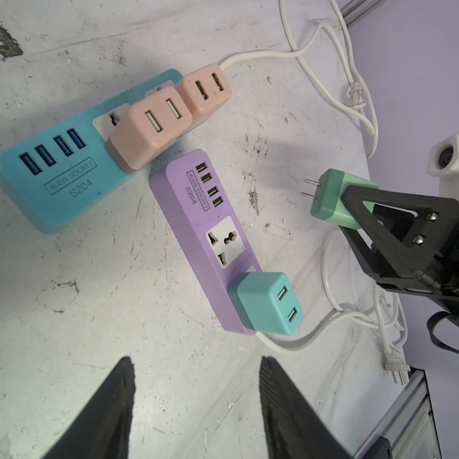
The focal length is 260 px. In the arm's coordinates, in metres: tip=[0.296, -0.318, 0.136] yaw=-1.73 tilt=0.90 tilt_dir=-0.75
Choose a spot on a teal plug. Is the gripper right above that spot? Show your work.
Teal plug: pixel (262, 293)
Spot straight below the gripper: (105, 336)
Gap right in the picture ≈ 0.090 m
Gap up in the picture ≈ 0.028 m
Picture right, in the arm's axes = (cos(yaw), sin(yaw)) = (cos(-1.73), sin(-1.73)) = (-0.159, -0.987)
Picture up, in the arm's axes = (-sin(yaw), cos(yaw)) = (0.987, -0.159)
Move = gap right × picture right + gap up × picture up = 0.090 × (-0.159, -0.987) + 0.028 × (0.987, -0.159) = (0.013, -0.093) m
New position = tip + move = (0.296, -0.318) + (0.013, -0.093) = (0.309, -0.411) m
Length of the move = √(0.013² + (-0.093)²) = 0.094 m
Lined up (within 0.02 m)? 0.094 ≥ 0.02, so no
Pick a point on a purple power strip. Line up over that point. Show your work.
Purple power strip: pixel (188, 190)
Spot straight below the gripper: (105, 336)
Gap right in the picture ≈ 0.048 m
Gap up in the picture ≈ 0.105 m
Picture right, in the arm's axes = (cos(yaw), sin(yaw)) = (cos(-1.73), sin(-1.73)) = (-0.159, -0.987)
Picture up, in the arm's axes = (-sin(yaw), cos(yaw)) = (0.987, -0.159)
Move = gap right × picture right + gap up × picture up = 0.048 × (-0.159, -0.987) + 0.105 × (0.987, -0.159) = (0.096, -0.064) m
New position = tip + move = (0.296, -0.318) + (0.096, -0.064) = (0.392, -0.382) m
Length of the move = √(0.096² + (-0.064)²) = 0.115 m
Lined up already (within 0.02 m)? 0.115 ≥ 0.02, so no
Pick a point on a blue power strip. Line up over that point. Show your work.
Blue power strip: pixel (58, 173)
Spot straight below the gripper: (105, 336)
Gap right in the picture ≈ -0.046 m
Gap up in the picture ≈ 0.095 m
Picture right, in the arm's axes = (cos(yaw), sin(yaw)) = (cos(-1.73), sin(-1.73)) = (-0.159, -0.987)
Picture up, in the arm's axes = (-sin(yaw), cos(yaw)) = (0.987, -0.159)
Move = gap right × picture right + gap up × picture up = -0.046 × (-0.159, -0.987) + 0.095 × (0.987, -0.159) = (0.101, 0.030) m
New position = tip + move = (0.296, -0.318) + (0.101, 0.030) = (0.397, -0.288) m
Length of the move = √(0.101² + 0.030²) = 0.105 m
Lined up already (within 0.02 m)? 0.105 ≥ 0.02, so no
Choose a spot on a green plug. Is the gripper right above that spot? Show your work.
Green plug: pixel (328, 207)
Spot straight below the gripper: (105, 336)
Gap right in the picture ≈ 0.161 m
Gap up in the picture ≈ 0.097 m
Picture right, in the arm's axes = (cos(yaw), sin(yaw)) = (cos(-1.73), sin(-1.73)) = (-0.159, -0.987)
Picture up, in the arm's axes = (-sin(yaw), cos(yaw)) = (0.987, -0.159)
Move = gap right × picture right + gap up × picture up = 0.161 × (-0.159, -0.987) + 0.097 × (0.987, -0.159) = (0.070, -0.174) m
New position = tip + move = (0.296, -0.318) + (0.070, -0.174) = (0.366, -0.492) m
Length of the move = √(0.070² + (-0.174)²) = 0.188 m
Lined up (within 0.02 m)? 0.188 ≥ 0.02, so no
